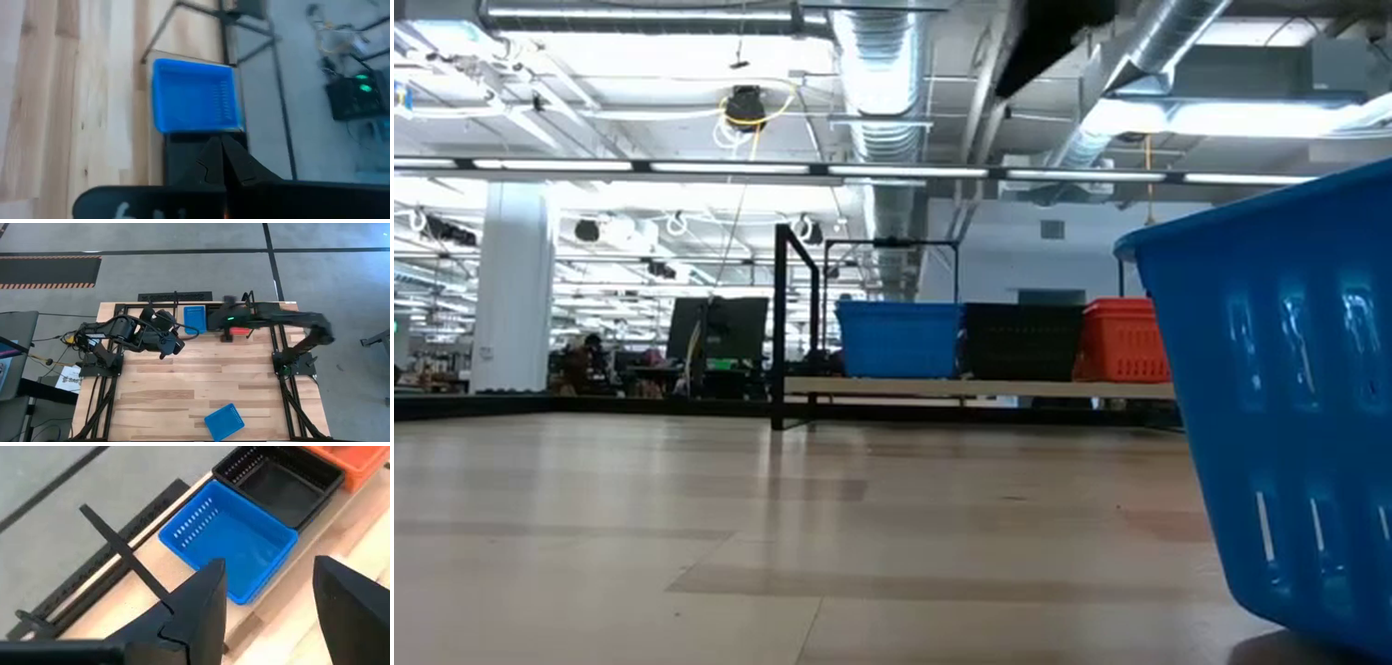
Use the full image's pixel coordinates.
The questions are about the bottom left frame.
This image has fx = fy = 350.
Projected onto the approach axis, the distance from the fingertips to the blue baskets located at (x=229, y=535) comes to 14.8 inches.
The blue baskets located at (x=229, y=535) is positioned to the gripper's left.
